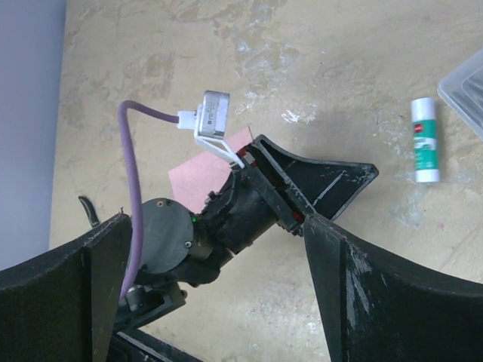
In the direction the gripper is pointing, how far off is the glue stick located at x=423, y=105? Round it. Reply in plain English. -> The glue stick lies ahead of the gripper tips, along the gripper axis, by 7 inches.
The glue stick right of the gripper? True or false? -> True
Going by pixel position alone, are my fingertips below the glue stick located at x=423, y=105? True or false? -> True.
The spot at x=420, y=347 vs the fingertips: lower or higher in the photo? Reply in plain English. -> The spot at x=420, y=347 is lower in the photo.
